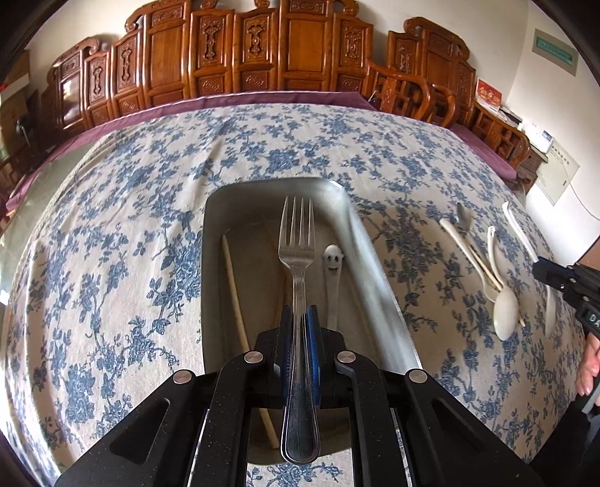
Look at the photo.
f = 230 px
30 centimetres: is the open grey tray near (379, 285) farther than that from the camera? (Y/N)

N

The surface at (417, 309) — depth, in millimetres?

approx. 193 millimetres

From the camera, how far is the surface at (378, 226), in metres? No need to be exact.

approx. 0.25 metres

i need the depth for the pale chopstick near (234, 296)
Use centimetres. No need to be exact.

approx. 18 centimetres

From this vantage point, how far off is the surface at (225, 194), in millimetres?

approx. 191 millimetres

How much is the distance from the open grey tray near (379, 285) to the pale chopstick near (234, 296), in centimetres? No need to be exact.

approx. 11 centimetres

